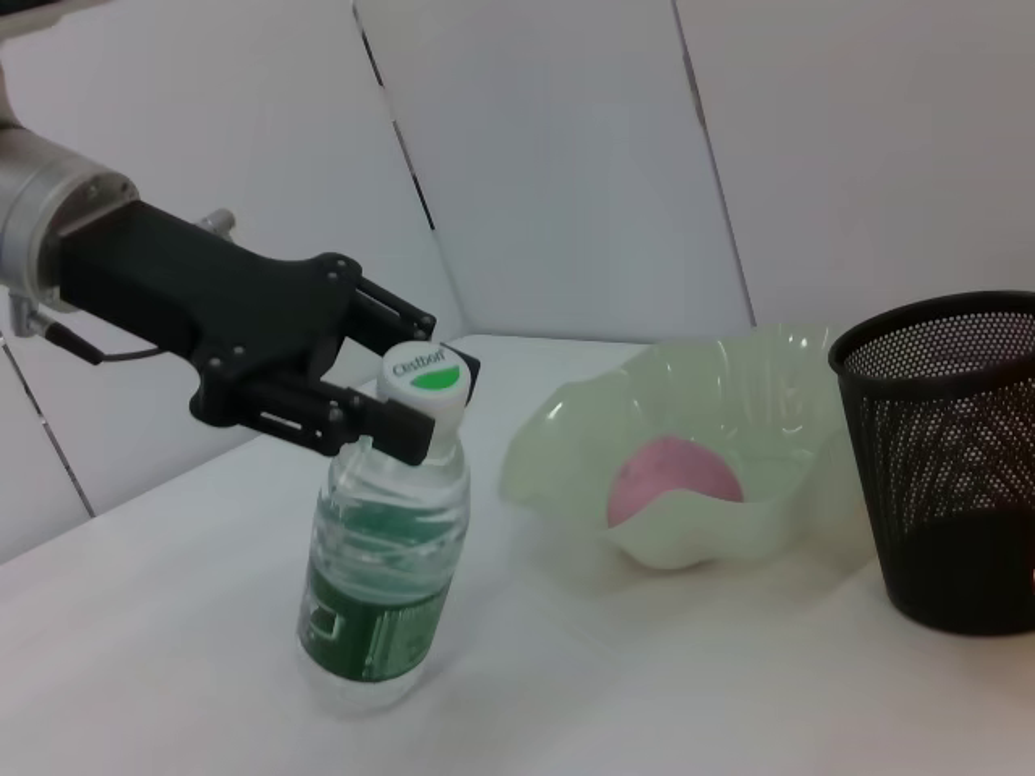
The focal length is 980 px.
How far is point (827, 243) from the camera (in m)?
0.622
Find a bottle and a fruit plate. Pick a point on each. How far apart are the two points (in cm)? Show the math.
Bottle: pixel (385, 582), depth ≈ 37.3 cm
Fruit plate: pixel (568, 447), depth ≈ 55.0 cm
Offset across the image ≈ 8.7 cm
Depth offset = 55.0 − 37.3 = 17.7 cm
Total distance = √(offset across the image² + depth offset²) = √(8.7² + 17.7²) = 19.7 cm
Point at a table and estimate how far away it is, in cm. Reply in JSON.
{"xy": [649, 679], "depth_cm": 39.4}
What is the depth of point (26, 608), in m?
0.698
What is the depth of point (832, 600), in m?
0.406
